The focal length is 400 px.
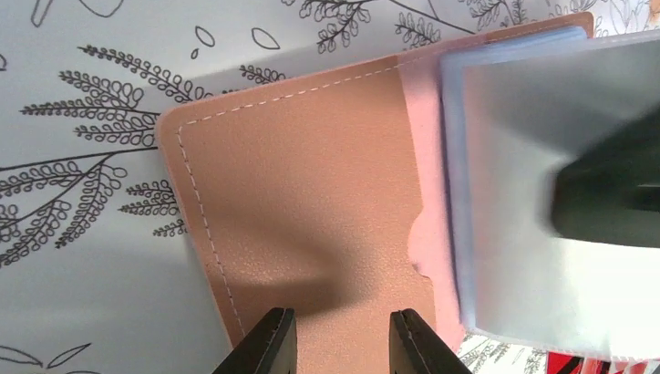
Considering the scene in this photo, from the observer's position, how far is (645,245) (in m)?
0.080

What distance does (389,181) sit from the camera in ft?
0.370

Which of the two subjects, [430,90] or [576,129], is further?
[430,90]

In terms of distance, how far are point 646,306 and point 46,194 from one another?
13.9 centimetres

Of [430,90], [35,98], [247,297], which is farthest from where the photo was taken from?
[430,90]

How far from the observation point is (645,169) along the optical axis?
0.070m

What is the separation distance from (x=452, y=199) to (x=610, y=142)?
2.38 inches

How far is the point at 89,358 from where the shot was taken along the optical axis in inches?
3.03

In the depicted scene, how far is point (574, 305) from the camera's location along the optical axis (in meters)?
0.109

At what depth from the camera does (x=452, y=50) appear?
119mm

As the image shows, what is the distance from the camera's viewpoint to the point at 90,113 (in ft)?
0.228

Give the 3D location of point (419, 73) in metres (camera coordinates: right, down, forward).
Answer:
(0.026, -0.033, 0.114)

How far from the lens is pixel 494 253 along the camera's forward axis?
4.83 inches

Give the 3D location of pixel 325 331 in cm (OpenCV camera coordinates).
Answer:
(-0.1, 4.0, 10.8)

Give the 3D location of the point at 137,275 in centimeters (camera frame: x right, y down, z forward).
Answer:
(-3.9, 1.8, 7.9)

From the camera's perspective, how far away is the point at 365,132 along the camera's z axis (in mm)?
105

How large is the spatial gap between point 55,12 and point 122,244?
42mm

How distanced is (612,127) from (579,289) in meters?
0.046

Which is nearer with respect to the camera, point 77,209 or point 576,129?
point 77,209

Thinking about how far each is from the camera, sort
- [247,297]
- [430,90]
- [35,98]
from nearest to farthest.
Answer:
[35,98] → [247,297] → [430,90]

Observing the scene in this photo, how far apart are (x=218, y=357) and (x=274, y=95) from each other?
0.062m

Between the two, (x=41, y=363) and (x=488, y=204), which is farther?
(x=488, y=204)
